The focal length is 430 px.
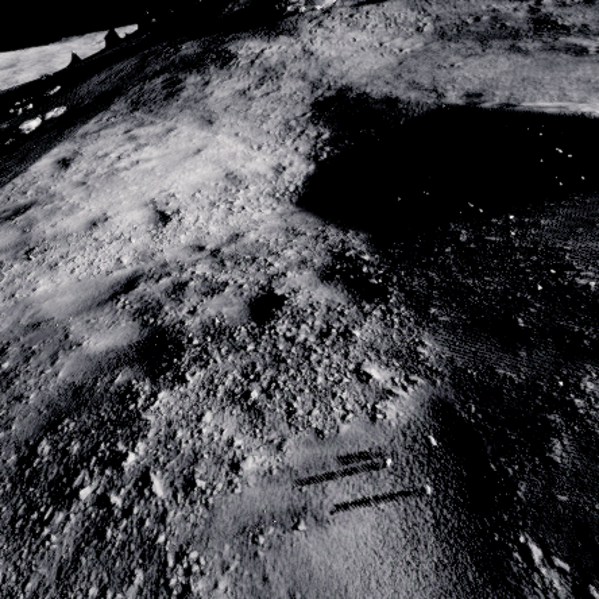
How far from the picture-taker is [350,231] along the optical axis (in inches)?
245

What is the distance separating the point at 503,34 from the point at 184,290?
51.2 feet

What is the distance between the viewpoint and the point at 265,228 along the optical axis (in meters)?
6.73

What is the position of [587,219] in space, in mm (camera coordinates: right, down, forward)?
(2827, -800, 4637)

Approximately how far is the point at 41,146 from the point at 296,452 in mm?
12713

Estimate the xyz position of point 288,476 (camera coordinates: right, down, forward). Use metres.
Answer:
(-0.07, 0.95, 2.34)

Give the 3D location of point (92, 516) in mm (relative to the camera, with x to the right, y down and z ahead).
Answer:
(-1145, 1193, 2272)

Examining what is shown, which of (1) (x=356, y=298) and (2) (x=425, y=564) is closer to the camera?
(2) (x=425, y=564)

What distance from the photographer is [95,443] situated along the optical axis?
2.73 m

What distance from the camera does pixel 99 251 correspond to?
592 centimetres

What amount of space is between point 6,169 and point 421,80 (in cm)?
1136

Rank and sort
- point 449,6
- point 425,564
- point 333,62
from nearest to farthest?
point 425,564
point 333,62
point 449,6

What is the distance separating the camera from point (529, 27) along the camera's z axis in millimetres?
14987

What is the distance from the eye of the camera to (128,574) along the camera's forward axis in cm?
198

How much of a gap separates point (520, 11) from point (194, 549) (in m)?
20.4

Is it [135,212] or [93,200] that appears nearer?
[135,212]

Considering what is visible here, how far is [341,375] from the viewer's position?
314 centimetres

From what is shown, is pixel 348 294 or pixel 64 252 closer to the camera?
pixel 348 294

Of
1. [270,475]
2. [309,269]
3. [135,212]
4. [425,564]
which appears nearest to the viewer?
[425,564]

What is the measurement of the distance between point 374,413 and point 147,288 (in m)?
3.21

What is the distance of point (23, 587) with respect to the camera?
1993mm

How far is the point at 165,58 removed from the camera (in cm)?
2024

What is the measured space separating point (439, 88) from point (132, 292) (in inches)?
402
